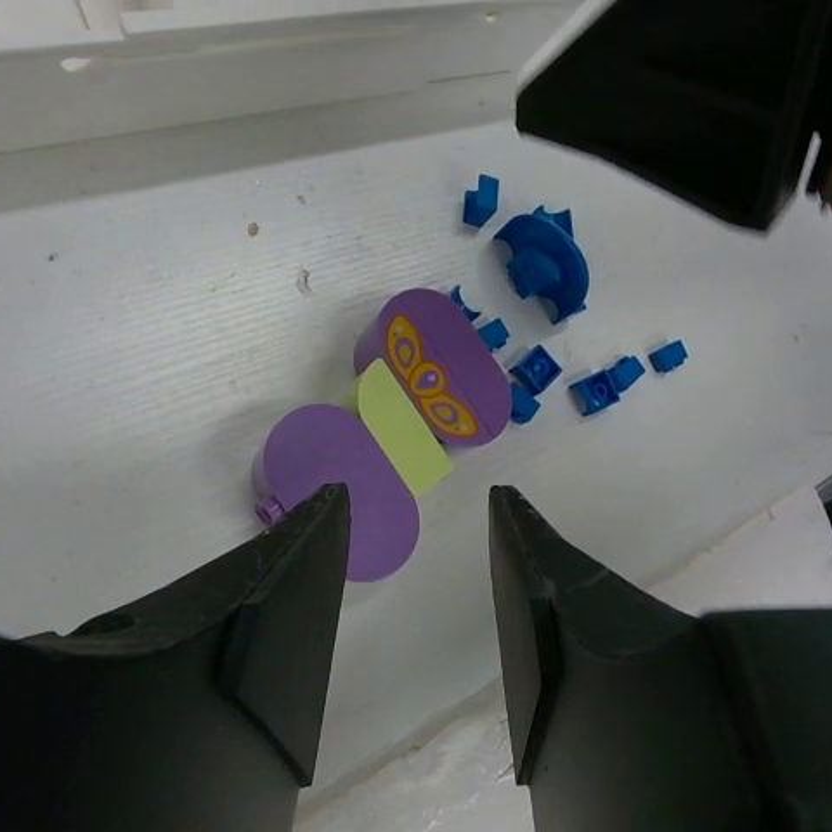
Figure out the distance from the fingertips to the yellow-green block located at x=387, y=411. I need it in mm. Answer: 90
